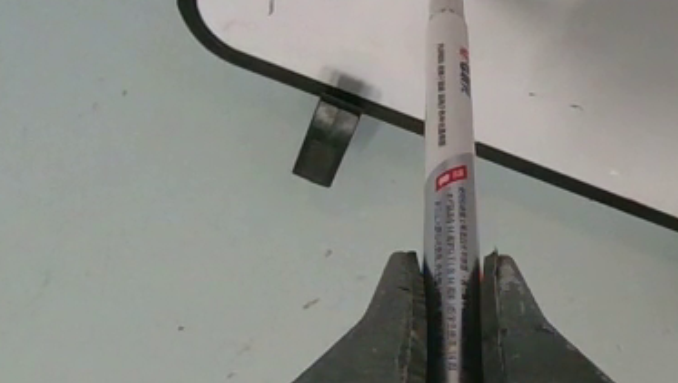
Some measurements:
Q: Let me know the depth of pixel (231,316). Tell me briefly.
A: Depth: 0.264 m.
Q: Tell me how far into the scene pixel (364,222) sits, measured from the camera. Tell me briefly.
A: Estimated at 0.266 m.
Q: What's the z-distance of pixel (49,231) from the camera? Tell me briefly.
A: It's 0.264 m away.
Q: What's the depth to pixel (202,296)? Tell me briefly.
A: Close to 0.264 m.
